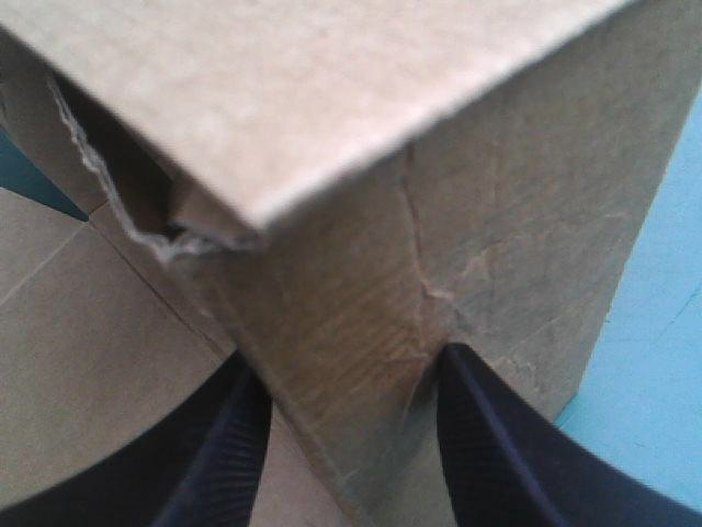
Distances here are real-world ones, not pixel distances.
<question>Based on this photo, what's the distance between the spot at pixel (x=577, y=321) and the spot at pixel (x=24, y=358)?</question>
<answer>The distance is about 0.294 metres.</answer>
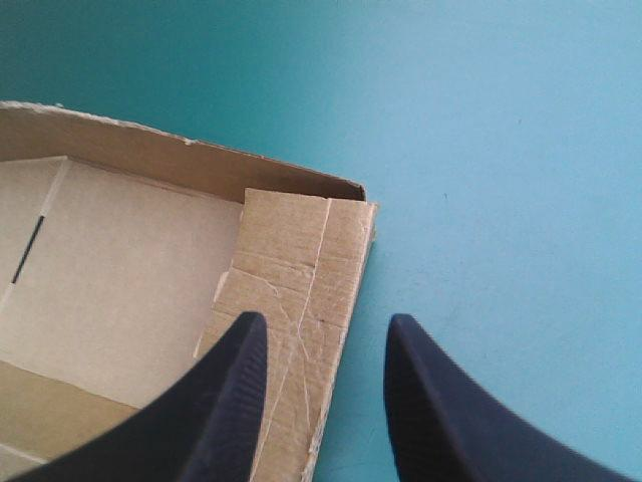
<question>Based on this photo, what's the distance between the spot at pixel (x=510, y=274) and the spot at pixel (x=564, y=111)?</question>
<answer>The distance is about 0.146 metres.</answer>
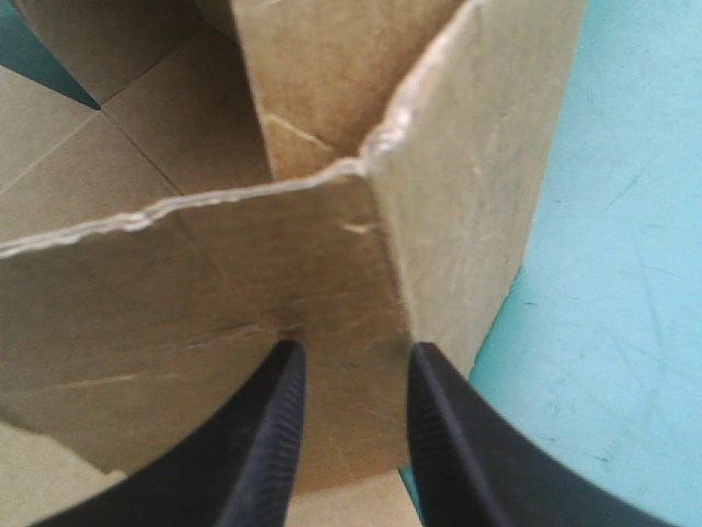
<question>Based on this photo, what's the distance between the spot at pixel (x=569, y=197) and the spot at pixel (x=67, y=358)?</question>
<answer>The distance is about 0.232 metres.</answer>
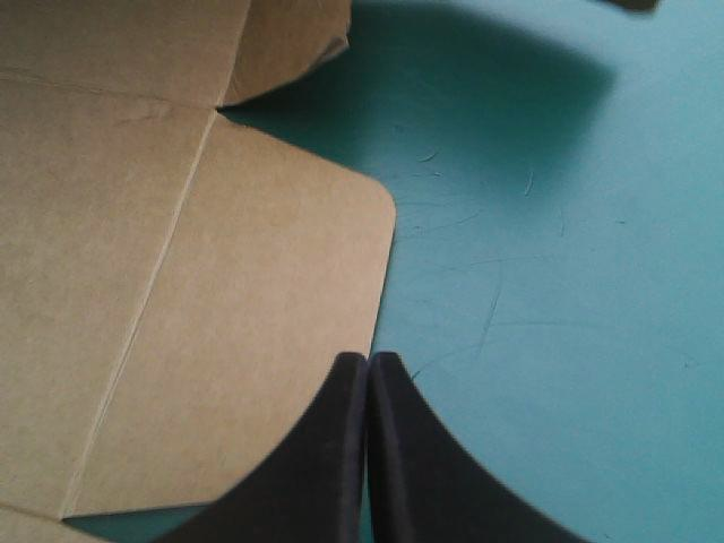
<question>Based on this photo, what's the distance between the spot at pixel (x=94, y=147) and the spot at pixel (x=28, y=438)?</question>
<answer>The distance is about 0.117 metres.</answer>
